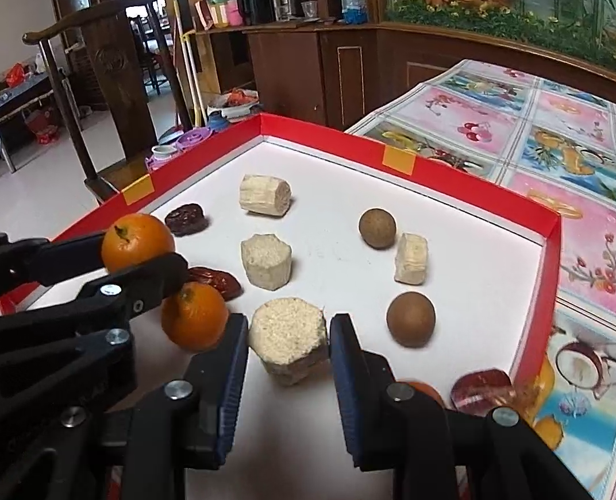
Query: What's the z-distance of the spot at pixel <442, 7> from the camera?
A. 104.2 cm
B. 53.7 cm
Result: A.
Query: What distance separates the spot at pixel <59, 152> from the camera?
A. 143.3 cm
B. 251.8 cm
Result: B.
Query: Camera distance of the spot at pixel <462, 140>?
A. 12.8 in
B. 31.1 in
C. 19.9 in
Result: A.
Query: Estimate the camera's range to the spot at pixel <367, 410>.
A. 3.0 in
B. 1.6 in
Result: A.
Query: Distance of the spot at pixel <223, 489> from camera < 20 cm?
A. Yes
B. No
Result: A.
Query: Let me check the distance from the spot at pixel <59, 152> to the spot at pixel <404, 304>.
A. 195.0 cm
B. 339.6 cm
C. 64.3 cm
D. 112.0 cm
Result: B.
